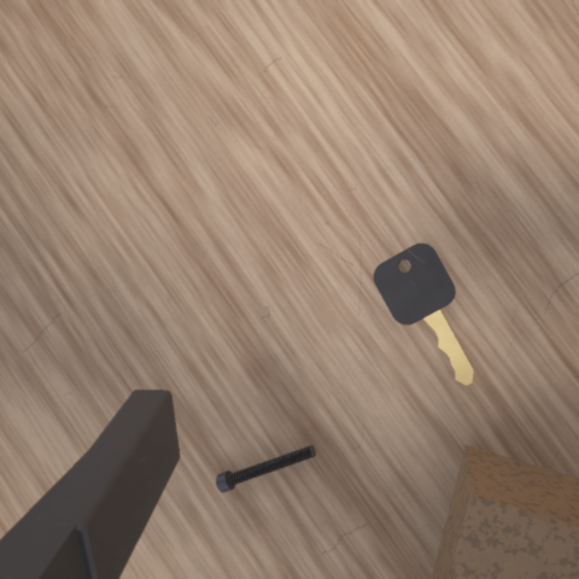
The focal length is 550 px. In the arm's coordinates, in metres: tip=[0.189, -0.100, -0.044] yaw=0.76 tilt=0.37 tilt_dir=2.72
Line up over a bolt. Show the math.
Bolt: pixel (263, 468)
Spot straight below the gripper: (424, 380)
Offset right in the image ≈ -0.049 m
Offset up in the image ≈ -0.029 m
Image right, in the arm's axes = (cos(yaw), sin(yaw)) = (cos(0.76), sin(0.76)) = (0.725, 0.689)
Image up, in the arm's axes = (-sin(yaw), cos(yaw)) = (-0.689, 0.725)
Move = offset right × image right + offset up × image up = -0.049 × (0.725, 0.689) + (-0.029) × (-0.689, 0.725) = (-0.016, -0.055) m
Target = tip + move = (0.189, -0.100) + (-0.016, -0.055) = (0.173, -0.155) m
Distance to move = √((-0.016)² + (-0.055)²) = 0.057 m
Lined up before the move (within 0.02 m)? 0.057 ≥ 0.02, so no
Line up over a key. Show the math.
Key: pixel (422, 299)
Spot straight below the gripper: (424, 380)
Offset right in the image ≈ -0.001 m
Offset up in the image ≈ 0.025 m
Image right, in the arm's axes = (cos(yaw), sin(yaw)) = (cos(0.76), sin(0.76)) = (0.725, 0.689)
Image up, in the arm's axes = (-sin(yaw), cos(yaw)) = (-0.689, 0.725)
Move = offset right × image right + offset up × image up = -0.001 × (0.725, 0.689) + 0.025 × (-0.689, 0.725) = (-0.018, 0.017) m
Target = tip + move = (0.189, -0.100) + (-0.018, 0.017) = (0.171, -0.083) m
Distance to move = √((-0.018)² + 0.017²) = 0.025 m
Lined up before the move (within 0.02 m)? 0.025 ≥ 0.02, so no
